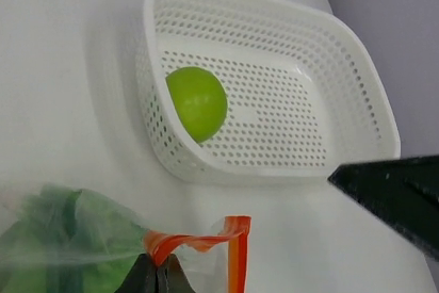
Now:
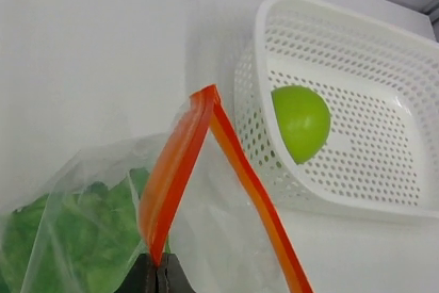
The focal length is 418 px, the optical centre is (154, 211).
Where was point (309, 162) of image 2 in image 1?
[217, 137]
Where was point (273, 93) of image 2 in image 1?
[168, 77]
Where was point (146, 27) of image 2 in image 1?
[40, 21]
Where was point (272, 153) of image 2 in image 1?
[173, 135]
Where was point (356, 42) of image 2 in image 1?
[249, 17]
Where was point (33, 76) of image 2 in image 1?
out of view
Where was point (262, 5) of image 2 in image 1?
out of view
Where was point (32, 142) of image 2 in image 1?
out of view
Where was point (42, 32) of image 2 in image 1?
out of view
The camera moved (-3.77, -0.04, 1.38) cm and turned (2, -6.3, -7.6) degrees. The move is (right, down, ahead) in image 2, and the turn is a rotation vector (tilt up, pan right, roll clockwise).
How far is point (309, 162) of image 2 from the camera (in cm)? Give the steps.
Same point in image 1: (217, 137)
Lens distortion: small
With the camera's turn undone = (217, 137) rotated by (-2, 6.3, 7.6) degrees = (273, 163)
Disparity in x = 273 - 309 = -36 px
Pixels from centre = 273 - 154 = 119 px
Depth = (focal length × move right - pixels from centre × move ahead) / disparity = (418 × (-3.77) - 119 × 1.38) / (-36) = (-1575.86 - 164.22) / (-36) = -1740.08 / (-36) = 48.3 cm
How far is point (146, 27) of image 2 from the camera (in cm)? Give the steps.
Same point in image 1: (40, 21)
Lens distortion: small
With the camera's turn undone = (40, 21) rotated by (-2, 6.3, 7.6) degrees = (113, 32)
Disparity in x = 113 - 146 = -33 px
Pixels from centre = 113 - 154 = -41 px
Depth = (focal length × move right - pixels from centre × move ahead) / disparity = (418 × (-3.77) - (-41) × 1.38) / (-33) = (-1575.86 - (-56.58)) / (-33) = -1519.28 / (-33) = 46.0 cm
